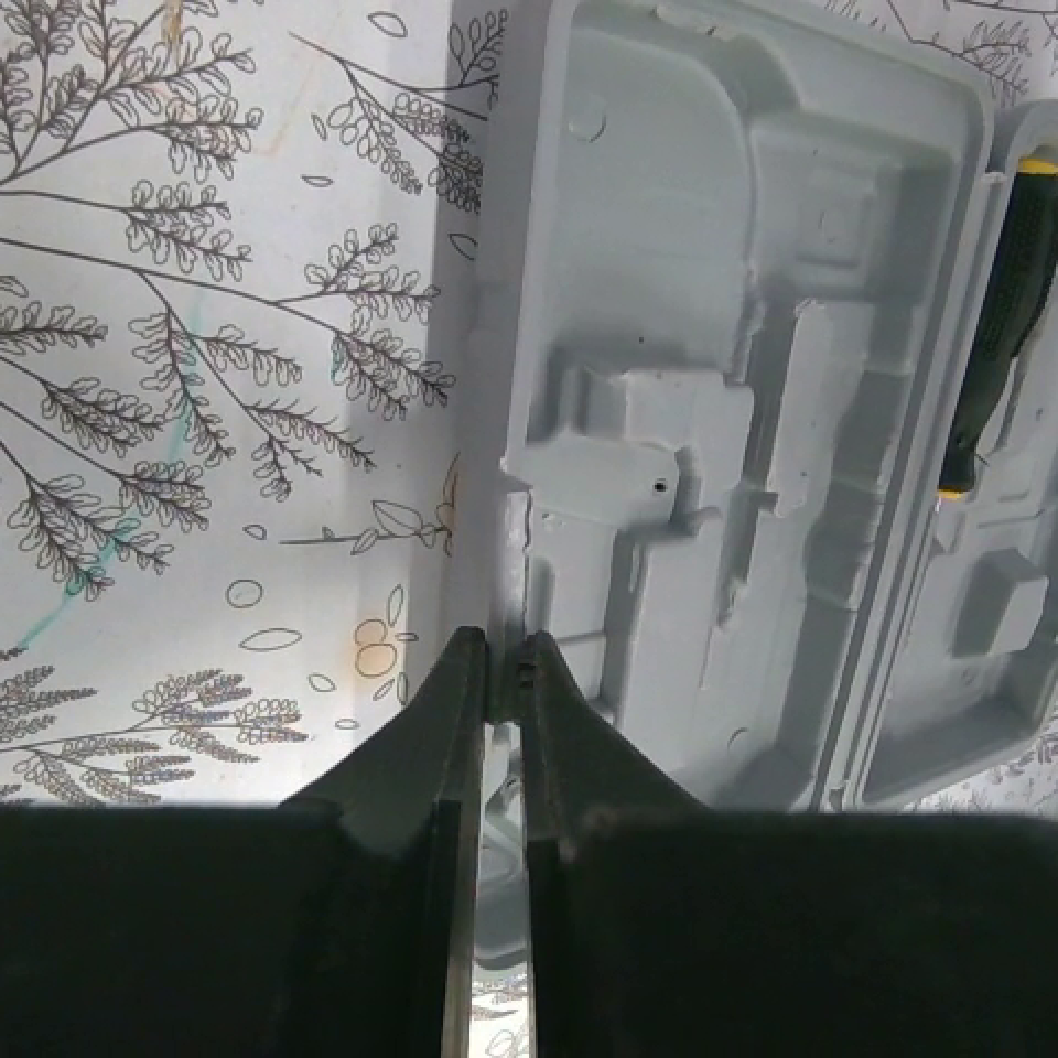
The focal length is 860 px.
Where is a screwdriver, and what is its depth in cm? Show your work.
Pixel: (1028, 252)
Endpoints: (964, 495), (1050, 164)
Size in the image = √((1050 − 964)² + (495 − 164)²) = 342 px
Real size ≈ 8.2 cm
Distance from the camera = focal length × real size ÷ size in the image = 860 × 8.2 ÷ 342 = 20.6 cm
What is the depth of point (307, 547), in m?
0.158
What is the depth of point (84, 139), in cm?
12.0
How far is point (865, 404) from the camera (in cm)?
21.4
